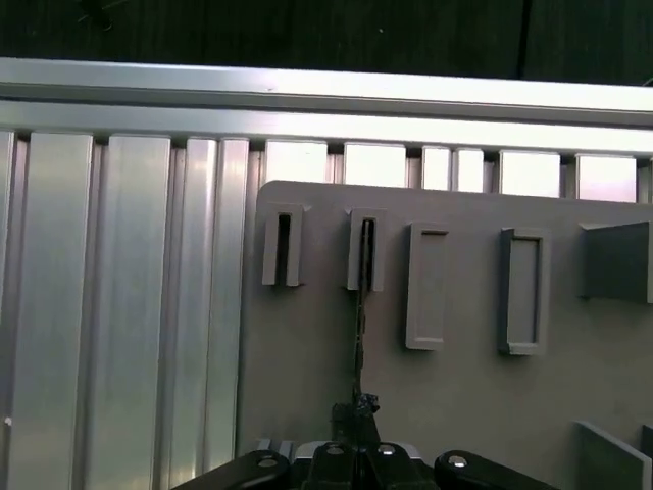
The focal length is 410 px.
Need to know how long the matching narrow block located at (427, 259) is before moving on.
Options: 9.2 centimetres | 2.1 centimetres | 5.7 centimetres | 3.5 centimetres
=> 5.7 centimetres
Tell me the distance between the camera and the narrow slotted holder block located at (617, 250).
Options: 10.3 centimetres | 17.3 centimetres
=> 17.3 centimetres
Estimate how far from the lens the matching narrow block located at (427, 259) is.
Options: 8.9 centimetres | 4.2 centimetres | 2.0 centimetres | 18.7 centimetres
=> 18.7 centimetres
